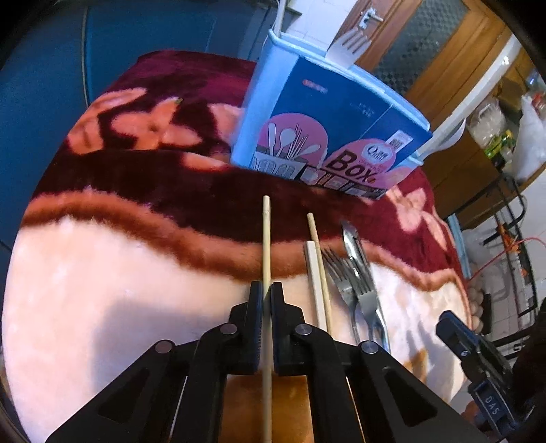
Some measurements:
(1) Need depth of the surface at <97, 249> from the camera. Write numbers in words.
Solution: ten centimetres
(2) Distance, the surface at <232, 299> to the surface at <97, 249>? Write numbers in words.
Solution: ten centimetres
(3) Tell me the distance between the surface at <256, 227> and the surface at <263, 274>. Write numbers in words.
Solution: four centimetres
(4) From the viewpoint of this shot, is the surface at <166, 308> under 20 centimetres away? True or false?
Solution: true
